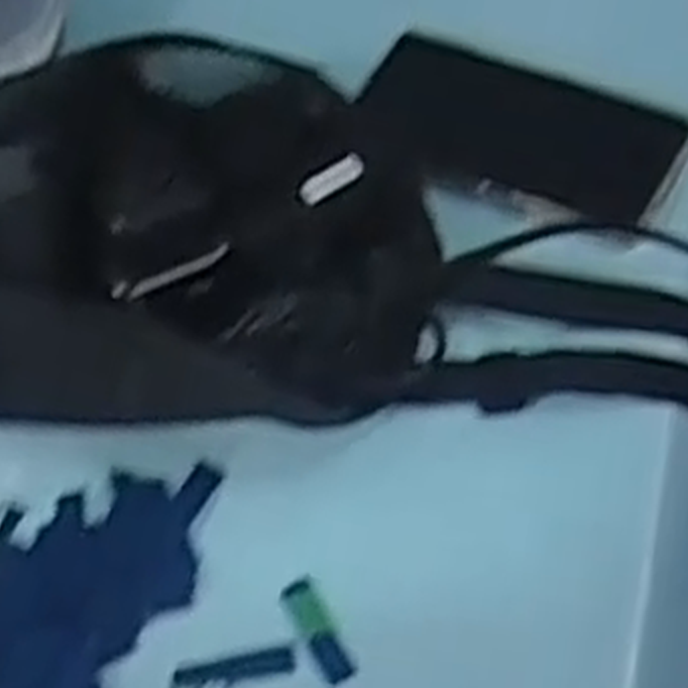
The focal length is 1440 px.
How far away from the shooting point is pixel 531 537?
0.59 meters

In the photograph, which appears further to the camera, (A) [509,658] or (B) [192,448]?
(B) [192,448]

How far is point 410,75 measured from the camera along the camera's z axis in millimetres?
687

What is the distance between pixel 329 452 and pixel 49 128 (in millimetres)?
177

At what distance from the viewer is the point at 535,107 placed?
687mm

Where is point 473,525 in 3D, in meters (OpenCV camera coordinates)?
(0.053, 0.074, 0.588)

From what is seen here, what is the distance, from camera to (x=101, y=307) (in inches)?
24.12

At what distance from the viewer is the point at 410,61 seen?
2.301 ft

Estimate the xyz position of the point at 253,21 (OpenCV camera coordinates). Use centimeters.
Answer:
(-6.1, -22.1, 99.5)

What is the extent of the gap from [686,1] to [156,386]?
48.9 cm

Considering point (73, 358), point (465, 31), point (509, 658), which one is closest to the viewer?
point (509, 658)

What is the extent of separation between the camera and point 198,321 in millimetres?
614

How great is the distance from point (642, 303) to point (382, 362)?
117 millimetres

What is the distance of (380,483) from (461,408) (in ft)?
0.16

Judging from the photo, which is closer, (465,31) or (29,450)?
(29,450)

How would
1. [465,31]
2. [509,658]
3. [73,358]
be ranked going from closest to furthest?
[509,658], [73,358], [465,31]

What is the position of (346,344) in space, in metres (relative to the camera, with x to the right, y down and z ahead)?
(0.001, 0.000, 0.624)

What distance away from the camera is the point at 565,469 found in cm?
59.6

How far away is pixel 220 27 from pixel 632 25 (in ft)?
0.93

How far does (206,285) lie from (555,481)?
6.73 inches

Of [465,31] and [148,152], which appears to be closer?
[148,152]

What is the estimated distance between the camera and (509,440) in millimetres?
603

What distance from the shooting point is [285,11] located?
3.205 ft
